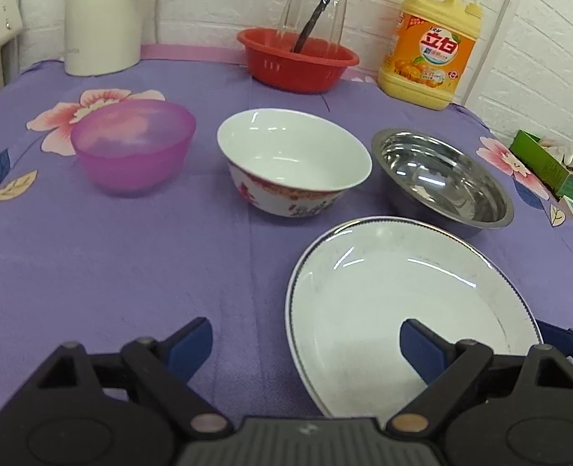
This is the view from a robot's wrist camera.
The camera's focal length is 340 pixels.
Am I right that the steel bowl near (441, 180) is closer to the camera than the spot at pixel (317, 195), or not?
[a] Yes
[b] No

[b]

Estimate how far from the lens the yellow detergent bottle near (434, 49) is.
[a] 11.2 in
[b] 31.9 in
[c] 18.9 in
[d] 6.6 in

[c]

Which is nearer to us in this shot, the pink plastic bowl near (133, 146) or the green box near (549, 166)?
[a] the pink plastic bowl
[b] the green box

[a]

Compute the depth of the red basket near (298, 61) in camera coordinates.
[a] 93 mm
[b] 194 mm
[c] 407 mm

[c]

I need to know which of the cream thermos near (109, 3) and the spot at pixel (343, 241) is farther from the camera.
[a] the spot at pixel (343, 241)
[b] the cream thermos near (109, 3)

[b]

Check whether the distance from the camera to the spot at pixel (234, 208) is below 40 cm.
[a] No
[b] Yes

[b]

